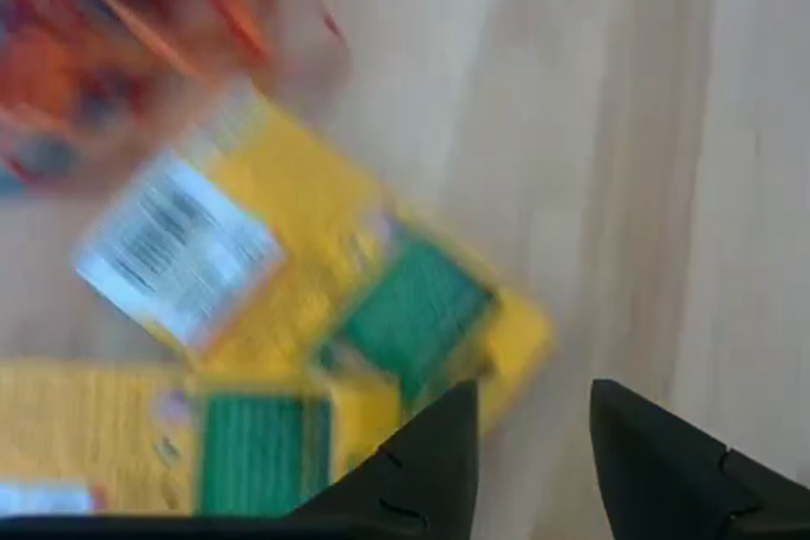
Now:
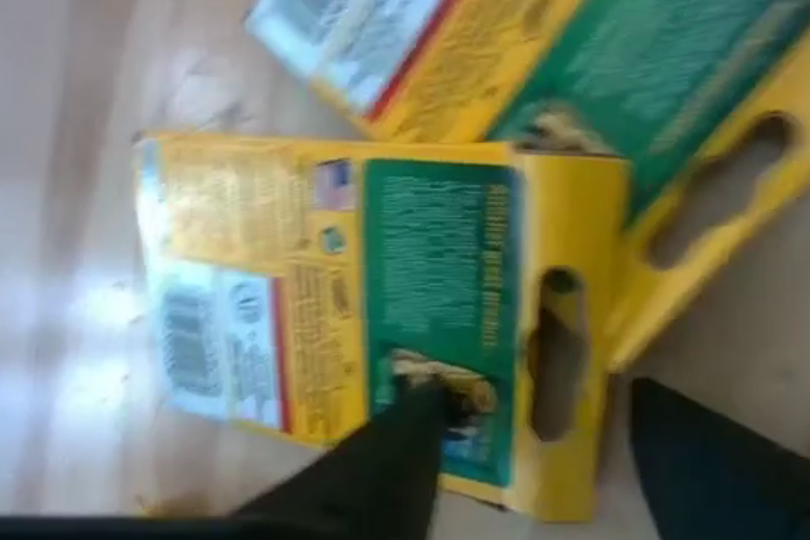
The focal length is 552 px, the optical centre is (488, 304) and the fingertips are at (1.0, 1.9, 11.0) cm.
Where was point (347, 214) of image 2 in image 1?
[184, 429]
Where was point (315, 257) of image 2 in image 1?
[149, 461]
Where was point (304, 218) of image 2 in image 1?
[140, 432]
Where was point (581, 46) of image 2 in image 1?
[363, 312]
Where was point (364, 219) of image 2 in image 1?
[200, 432]
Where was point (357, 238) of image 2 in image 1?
[193, 445]
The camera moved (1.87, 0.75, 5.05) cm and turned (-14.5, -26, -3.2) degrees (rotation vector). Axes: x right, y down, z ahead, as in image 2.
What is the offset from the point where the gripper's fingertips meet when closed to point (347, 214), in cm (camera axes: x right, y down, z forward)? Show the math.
Same point in image 1: (184, 429)
Lens distortion: small
Corrected for the turn = (184, 429) rotated by (14.5, 26, 3.2) degrees = (463, 270)
Disparity in x = 463 - 347 = 116 px
Pixels from centre = 463 - 488 = -25 px
Depth = (focal length · move right - pixels from centre · move ahead) / disparity = (552 · 1.87 - (-25) · 5.05) / 116 = (1032.24 - (-126.25)) / 116 = 1158.49 / 116 = 10.0 cm
Right of the camera = (x - centre x) · depth / focal length = (347 - 488) · 10.0 / 552 = -2.6 cm
Down from the camera = (y - centre y) · depth / focal length = (214 - 304) · 10.0 / 552 = -1.6 cm
From the fingertips = (right, down, depth) - fingertips = (-2.6, -1.6, 10.0) - (1.0, 1.9, 11.0) = (-3.6, -3.5, -1.0) cm
Is that point where the fingertips would close? no
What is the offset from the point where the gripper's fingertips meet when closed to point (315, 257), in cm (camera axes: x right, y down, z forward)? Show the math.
Same point in image 1: (149, 461)
Lens distortion: small
Corrected for the turn = (149, 461) rotated by (14.5, 26, 3.2) degrees = (437, 294)
Disparity in x = 437 - 315 = 122 px
Pixels from centre = 437 - 488 = -51 px
Depth = (focal length · move right - pixels from centre · move ahead) / disparity = (552 · 1.87 - (-51) · 5.05) / 122 = (1032.24 - (-257.55)) / 122 = 1289.79 / 122 = 10.6 cm
Right of the camera = (x - centre x) · depth / focal length = (315 - 488) · 10.6 / 552 = -3.3 cm
Down from the camera = (y - centre y) · depth / focal length = (257 - 304) · 10.6 / 552 = -0.9 cm
From the fingertips = (right, down, depth) - fingertips = (-3.3, -0.9, 10.6) - (1.0, 1.9, 11.0) = (-4.3, -2.8, -0.4) cm
Is that point where the fingertips would close? no
